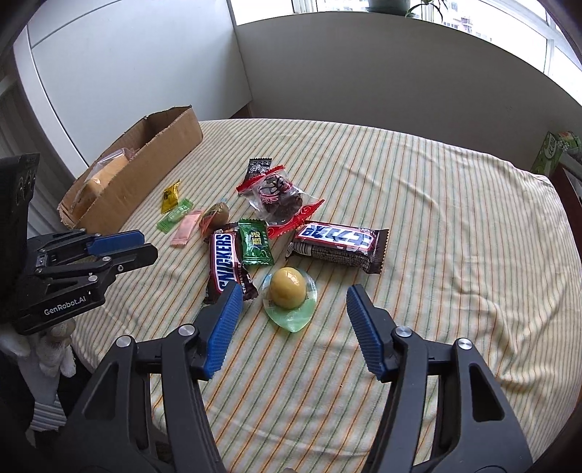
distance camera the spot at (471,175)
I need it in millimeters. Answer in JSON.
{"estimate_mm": 204}
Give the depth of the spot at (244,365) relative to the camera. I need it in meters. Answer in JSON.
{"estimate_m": 0.132}
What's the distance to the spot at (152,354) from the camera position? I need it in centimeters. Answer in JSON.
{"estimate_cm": 6.0}
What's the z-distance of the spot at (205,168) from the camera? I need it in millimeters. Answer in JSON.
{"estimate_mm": 277}
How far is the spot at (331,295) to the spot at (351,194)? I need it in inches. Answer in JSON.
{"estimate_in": 4.1}
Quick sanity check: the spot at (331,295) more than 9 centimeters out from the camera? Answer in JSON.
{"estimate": true}
